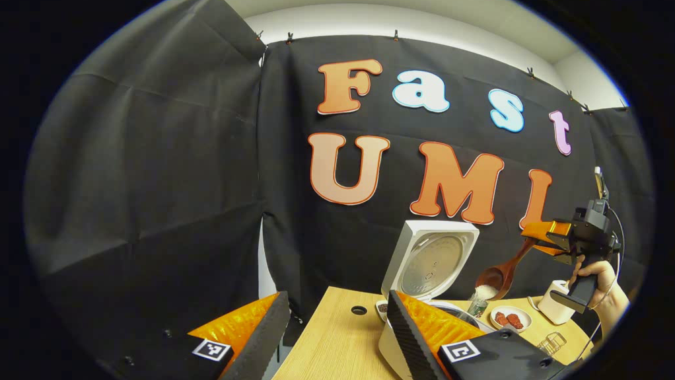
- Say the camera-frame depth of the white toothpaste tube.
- I don't see any white toothpaste tube in this image.
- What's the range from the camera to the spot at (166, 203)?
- Around 417mm
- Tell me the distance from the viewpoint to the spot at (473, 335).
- Around 64mm
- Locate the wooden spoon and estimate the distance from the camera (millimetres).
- (498, 276), 299mm
